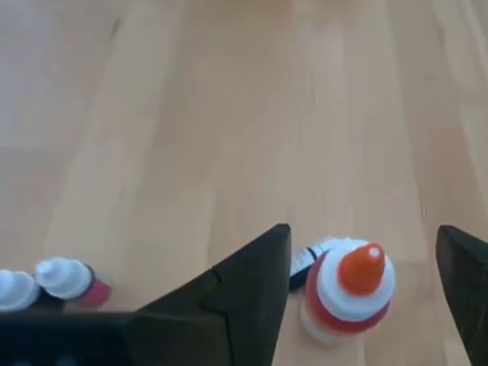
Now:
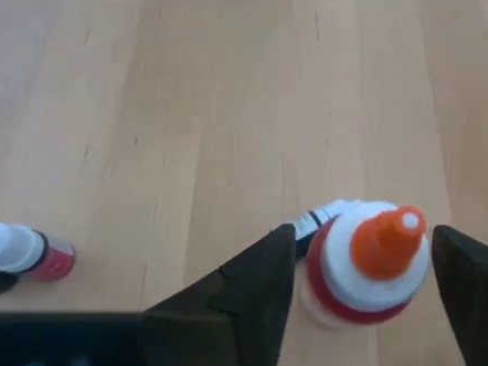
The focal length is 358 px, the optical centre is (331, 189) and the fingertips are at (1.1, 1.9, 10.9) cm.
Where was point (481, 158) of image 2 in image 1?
[452, 201]
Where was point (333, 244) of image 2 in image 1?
[326, 270]
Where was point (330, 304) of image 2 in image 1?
[324, 317]
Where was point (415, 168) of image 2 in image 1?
[395, 210]
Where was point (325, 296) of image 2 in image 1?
[320, 311]
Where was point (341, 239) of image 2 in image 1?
[332, 266]
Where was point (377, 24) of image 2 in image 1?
[362, 87]
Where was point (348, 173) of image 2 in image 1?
[338, 214]
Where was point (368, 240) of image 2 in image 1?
[351, 265]
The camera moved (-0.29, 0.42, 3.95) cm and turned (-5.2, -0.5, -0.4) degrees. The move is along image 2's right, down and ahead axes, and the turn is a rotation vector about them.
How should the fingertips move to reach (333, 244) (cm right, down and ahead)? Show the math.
In image 1: (326, 270)
Lens distortion: small
With the camera's turn undone = (326, 270) rotated by (5.2, 0.5, 0.4) degrees = (329, 236)
Parallax in y = 236 - 244 = -8 px, too small to triangulate
Depth ~ 9.1 cm
Right of the camera = (x - centre x) * depth / focal length = (333 - 331) * 9.1 / 358 = 0.1 cm
Down from the camera = (y - centre y) * depth / focal length = (244 - 189) * 9.1 / 358 = 1.4 cm
From the fingertips = (right, down, depth) - fingertips = (0.1, 1.4, 9.1) - (1.1, 1.9, 10.9) = (-1.0, -0.5, -1.8) cm
Between the fingers? maybe
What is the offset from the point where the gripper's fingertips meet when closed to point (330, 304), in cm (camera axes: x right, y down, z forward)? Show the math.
In image 1: (324, 317)
Lens distortion: small
With the camera's turn undone = (324, 317) rotated by (5.2, 0.5, 0.4) degrees = (327, 281)
Parallax in y = 281 - 304 = -23 px
Pixels from centre = 281 - 189 = 92 px
Depth = (focal length * move down - pixels from centre * move ahead) / parallax = (358 * 0.42 - 92 * 3.95) / (-23) = (150.36 - 363.4) / (-23) = -213.04 / (-23) = 9.3 cm
Right of the camera = (x - centre x) * depth / focal length = (330 - 331) * 9.3 / 358 = 0.0 cm
Down from the camera = (y - centre y) * depth / focal length = (304 - 189) * 9.3 / 358 = 3.0 cm
From the fingertips = (right, down, depth) - fingertips = (0.0, 3.0, 9.3) - (1.1, 1.9, 10.9) = (-1.1, 1.1, -1.6) cm
Between the fingers? yes
